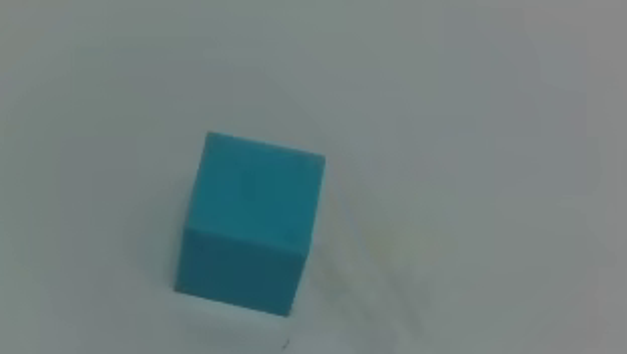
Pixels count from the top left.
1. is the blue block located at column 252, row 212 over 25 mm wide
yes
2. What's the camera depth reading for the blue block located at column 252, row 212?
about 389 mm
